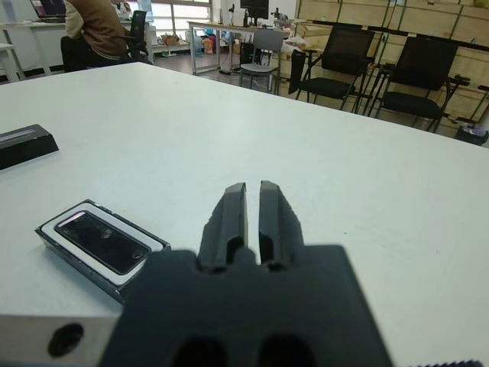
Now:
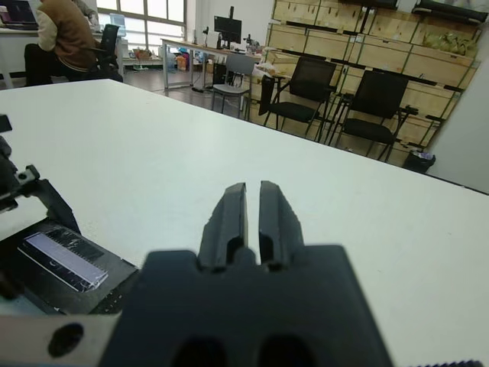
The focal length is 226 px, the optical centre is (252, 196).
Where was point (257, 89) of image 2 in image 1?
[287, 65]
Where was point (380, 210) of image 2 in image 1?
[436, 189]
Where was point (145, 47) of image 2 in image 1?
[172, 32]
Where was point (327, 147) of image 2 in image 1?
[367, 119]
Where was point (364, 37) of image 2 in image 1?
[406, 0]
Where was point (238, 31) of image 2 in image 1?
[265, 6]
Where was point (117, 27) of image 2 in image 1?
[144, 12]
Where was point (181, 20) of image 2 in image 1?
[206, 1]
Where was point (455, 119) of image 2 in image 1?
out of view
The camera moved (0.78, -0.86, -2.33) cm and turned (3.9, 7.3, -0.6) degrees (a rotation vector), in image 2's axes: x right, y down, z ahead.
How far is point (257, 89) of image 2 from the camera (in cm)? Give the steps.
In image 1: (287, 65)
Lens distortion: small
With the camera's turn undone = (287, 65) rotated by (-3.9, -7.3, 0.6) degrees = (258, 86)
Shift in y = 86 - 89 = -3 px, too small to triangulate
Estimated depth ≈ 277.7 cm
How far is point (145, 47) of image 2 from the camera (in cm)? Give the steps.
In image 1: (172, 32)
Lens distortion: small
With the camera's turn undone = (172, 32) rotated by (-3.9, -7.3, 0.6) degrees = (144, 46)
Shift in x = 144 - 145 = -1 px, too small to triangulate
Estimated depth ≈ 435.8 cm
